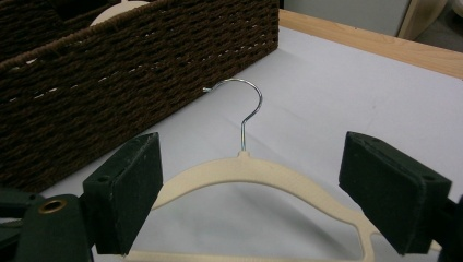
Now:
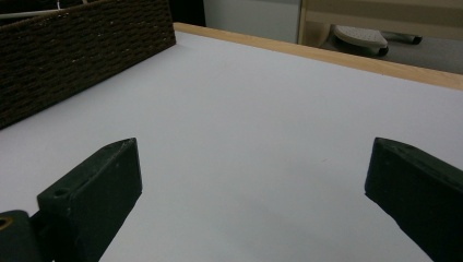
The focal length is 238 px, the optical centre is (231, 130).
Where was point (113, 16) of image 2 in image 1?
[198, 16]
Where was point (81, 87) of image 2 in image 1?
[146, 126]
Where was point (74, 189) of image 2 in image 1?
on the gripper
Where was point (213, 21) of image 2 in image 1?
out of view
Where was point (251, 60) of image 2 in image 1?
[424, 99]
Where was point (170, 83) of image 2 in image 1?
[283, 135]
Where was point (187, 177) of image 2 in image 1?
out of view
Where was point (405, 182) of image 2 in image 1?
on the gripper
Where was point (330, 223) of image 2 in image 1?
out of view
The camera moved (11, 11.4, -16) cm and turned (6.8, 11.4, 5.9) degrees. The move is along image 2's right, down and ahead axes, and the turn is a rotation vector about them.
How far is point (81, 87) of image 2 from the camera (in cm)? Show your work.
In image 1: (146, 126)
Lens distortion: small
Corrected for the turn = (146, 126) rotated by (-6.8, -11.4, -5.9) degrees = (88, 168)
Shift in y = 168 − 87 = 81 px
Pixels from centre = 168 − 130 = 38 px
Depth = (focal length × move down − pixels from centre × move ahead) ÷ shift = (238 × 11.4 − 38 × (-16)) ÷ 81 = (2713.2 − (-608)) ÷ 81 = 3321.2 ÷ 81 = 41.0 cm
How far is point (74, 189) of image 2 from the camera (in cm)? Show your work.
In image 1: it moves with the camera, so can't triangulate
Depth by eye ≈ 6.0 cm
